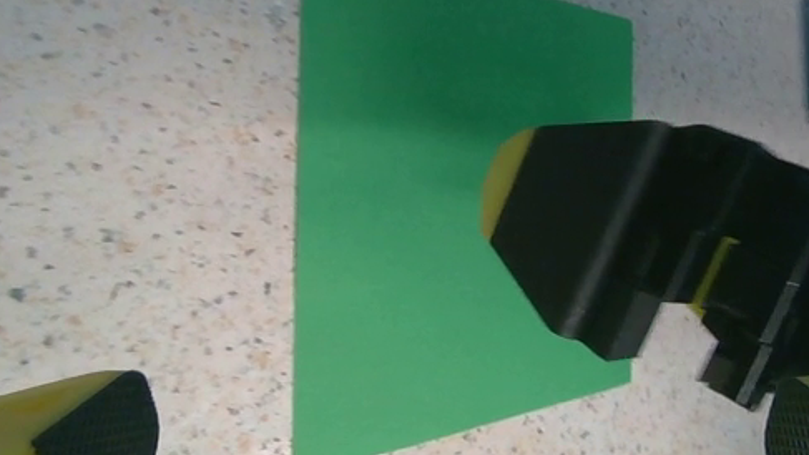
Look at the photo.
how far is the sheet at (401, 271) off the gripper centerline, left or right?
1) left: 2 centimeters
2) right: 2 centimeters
1) left: 2 centimeters
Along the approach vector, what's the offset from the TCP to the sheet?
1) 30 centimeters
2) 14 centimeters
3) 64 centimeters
2) 14 centimeters
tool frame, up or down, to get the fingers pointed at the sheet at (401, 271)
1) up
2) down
2) down
